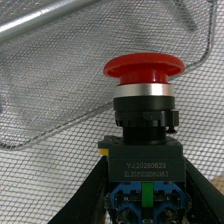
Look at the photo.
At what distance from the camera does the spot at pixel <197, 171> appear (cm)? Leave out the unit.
7.9
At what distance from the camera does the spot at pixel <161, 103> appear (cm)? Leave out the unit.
7.8
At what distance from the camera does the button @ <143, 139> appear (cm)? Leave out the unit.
8.0
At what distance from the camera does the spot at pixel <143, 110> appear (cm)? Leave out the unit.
7.8
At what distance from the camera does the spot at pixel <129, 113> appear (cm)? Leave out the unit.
8.0
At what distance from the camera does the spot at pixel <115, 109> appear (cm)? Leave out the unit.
8.6
